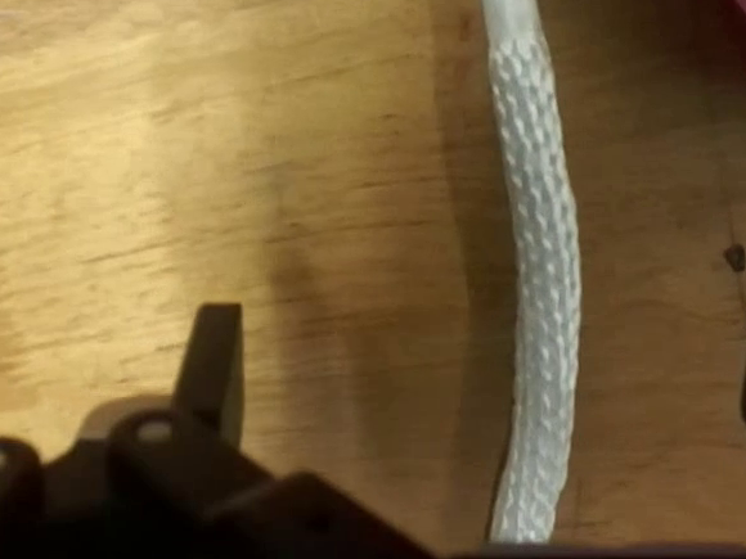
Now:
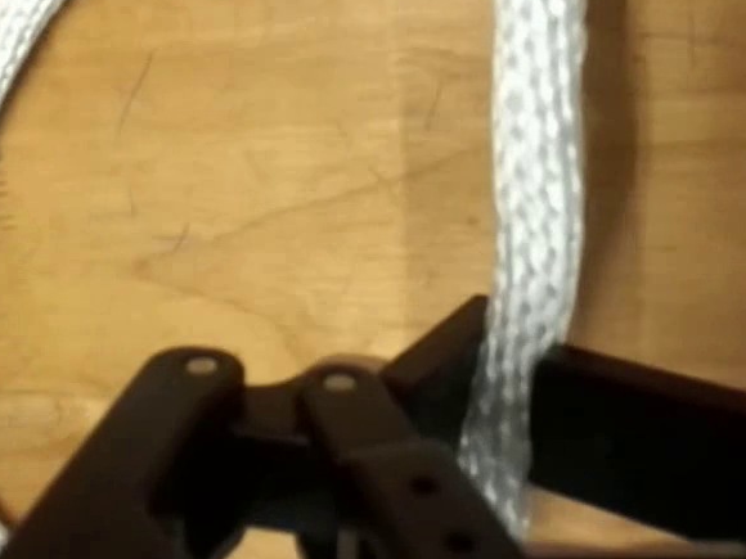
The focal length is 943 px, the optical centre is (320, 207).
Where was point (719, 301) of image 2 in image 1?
out of view
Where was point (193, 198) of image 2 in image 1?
out of view
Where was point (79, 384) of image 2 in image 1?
out of view
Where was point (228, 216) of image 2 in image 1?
out of view
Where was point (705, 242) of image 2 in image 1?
out of view
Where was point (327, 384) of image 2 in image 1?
on the gripper
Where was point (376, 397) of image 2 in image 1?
on the gripper
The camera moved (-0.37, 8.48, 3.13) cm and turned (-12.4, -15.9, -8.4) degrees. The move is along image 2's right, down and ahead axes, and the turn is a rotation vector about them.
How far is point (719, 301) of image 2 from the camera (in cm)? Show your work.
Same point in image 1: out of view, so can't triangulate
Depth ≈ 21.0 cm
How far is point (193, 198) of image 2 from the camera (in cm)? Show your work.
Same point in image 1: out of view, so can't triangulate
Depth ≈ 24.2 cm
